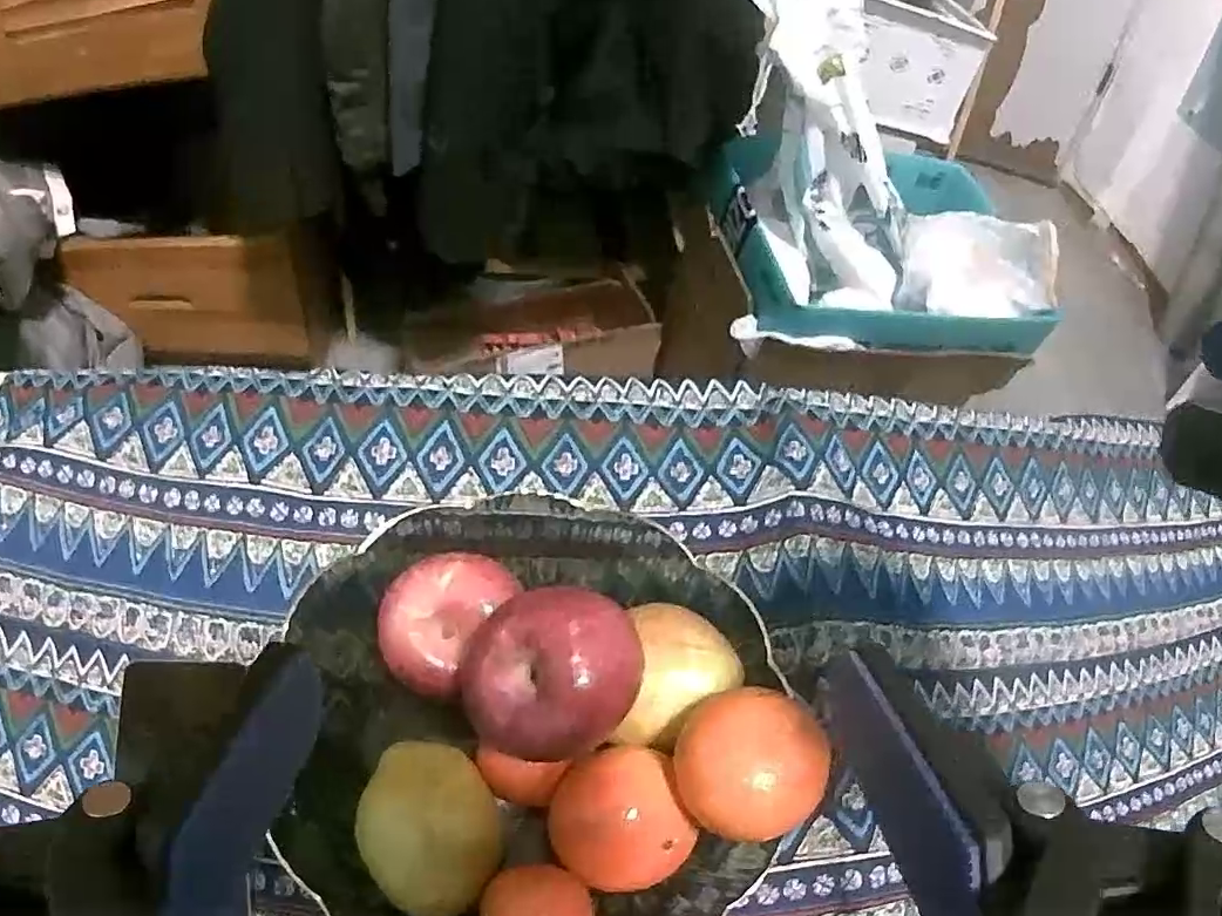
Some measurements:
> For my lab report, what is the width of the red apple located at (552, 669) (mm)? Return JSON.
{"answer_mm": 70}
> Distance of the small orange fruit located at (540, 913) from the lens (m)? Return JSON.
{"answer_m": 0.241}
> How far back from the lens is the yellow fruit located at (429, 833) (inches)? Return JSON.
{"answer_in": 10.1}
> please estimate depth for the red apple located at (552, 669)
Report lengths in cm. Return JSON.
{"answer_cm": 25.7}
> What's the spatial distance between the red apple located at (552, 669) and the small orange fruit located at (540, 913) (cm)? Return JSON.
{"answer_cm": 10.3}
